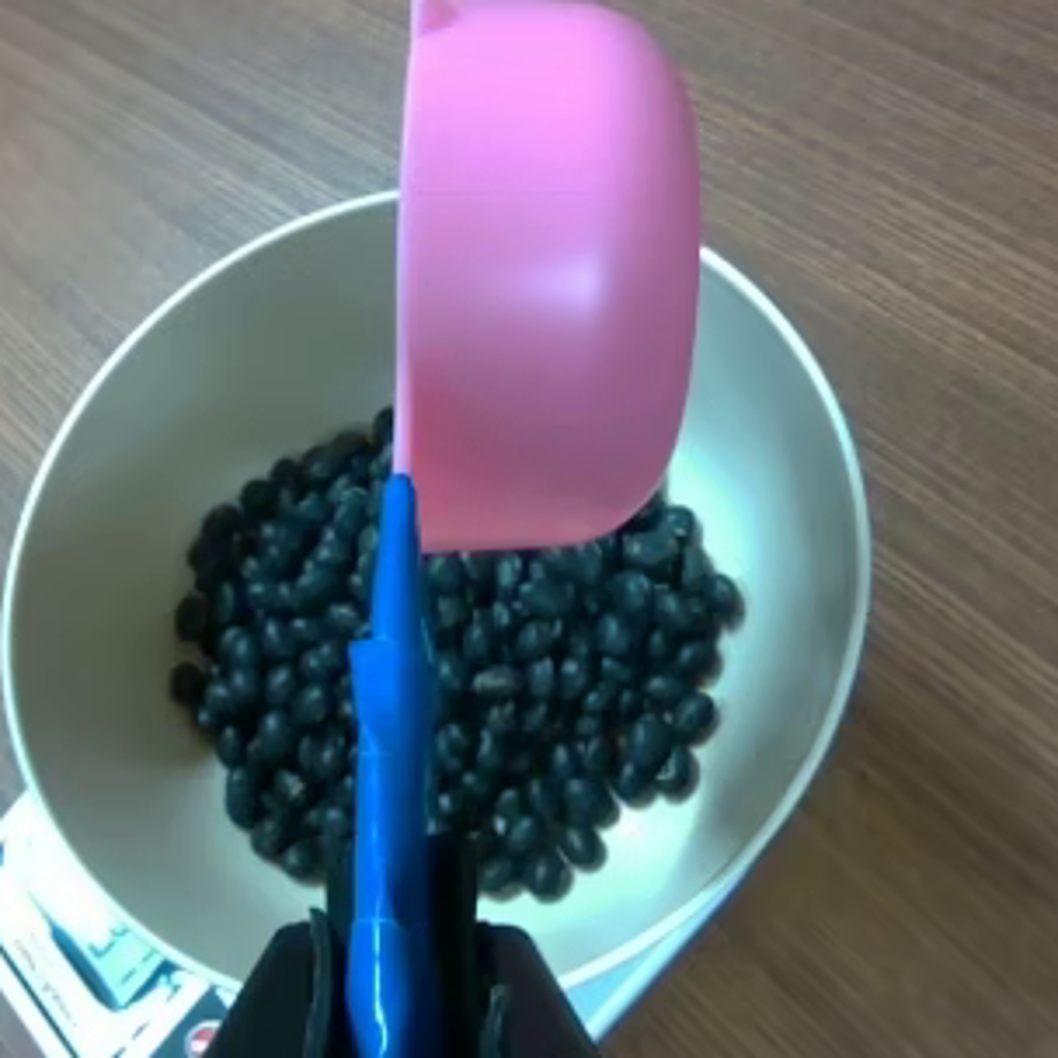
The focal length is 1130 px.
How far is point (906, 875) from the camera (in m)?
0.261
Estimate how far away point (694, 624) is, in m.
0.249
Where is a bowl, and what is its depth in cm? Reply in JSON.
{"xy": [248, 367], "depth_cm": 26.8}
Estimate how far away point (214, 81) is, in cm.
42.3
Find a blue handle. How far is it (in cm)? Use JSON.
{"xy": [395, 662], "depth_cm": 9.5}
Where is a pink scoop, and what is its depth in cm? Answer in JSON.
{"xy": [548, 175], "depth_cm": 13.2}
